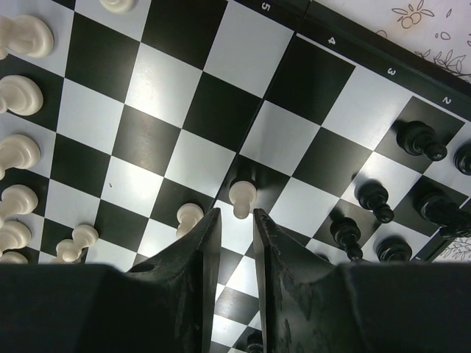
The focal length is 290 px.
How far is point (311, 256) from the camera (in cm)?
8.5
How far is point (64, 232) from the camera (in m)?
0.190
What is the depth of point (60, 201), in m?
0.178
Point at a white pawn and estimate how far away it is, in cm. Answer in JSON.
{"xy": [20, 95], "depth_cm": 13.9}
